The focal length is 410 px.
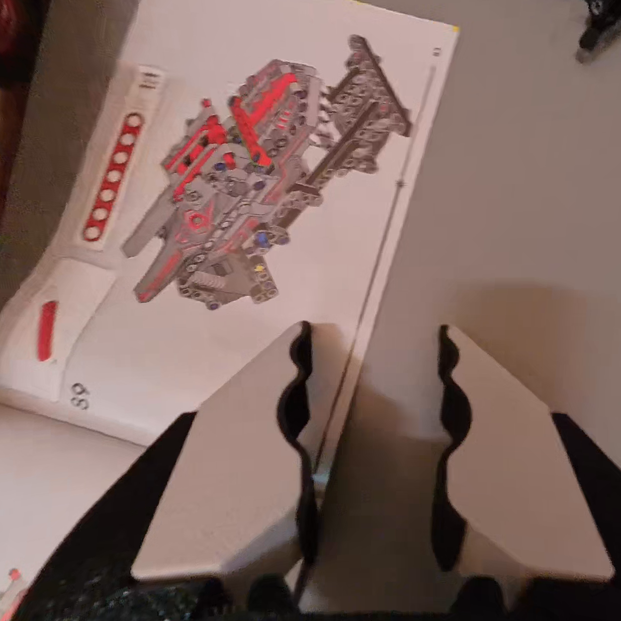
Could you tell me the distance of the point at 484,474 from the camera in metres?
0.070

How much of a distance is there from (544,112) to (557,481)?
0.508 ft

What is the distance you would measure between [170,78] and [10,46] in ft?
0.180

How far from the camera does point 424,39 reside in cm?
17.9

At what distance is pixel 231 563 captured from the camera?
0.060 metres

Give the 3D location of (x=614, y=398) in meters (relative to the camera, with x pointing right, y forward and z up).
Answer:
(0.114, 0.130, -0.033)

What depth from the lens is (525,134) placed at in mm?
162

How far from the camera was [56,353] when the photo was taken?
17.0 centimetres

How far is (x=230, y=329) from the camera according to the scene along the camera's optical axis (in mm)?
161

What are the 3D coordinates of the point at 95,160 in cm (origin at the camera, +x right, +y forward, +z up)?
(-8.0, 18.7, 5.4)

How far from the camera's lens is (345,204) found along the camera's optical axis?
0.547 ft

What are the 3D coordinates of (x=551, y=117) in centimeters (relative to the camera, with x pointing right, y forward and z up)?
(9.9, 16.2, 7.5)

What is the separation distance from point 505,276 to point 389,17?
118 mm

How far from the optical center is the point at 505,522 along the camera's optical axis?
6.0 centimetres

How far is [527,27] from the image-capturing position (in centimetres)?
17.3
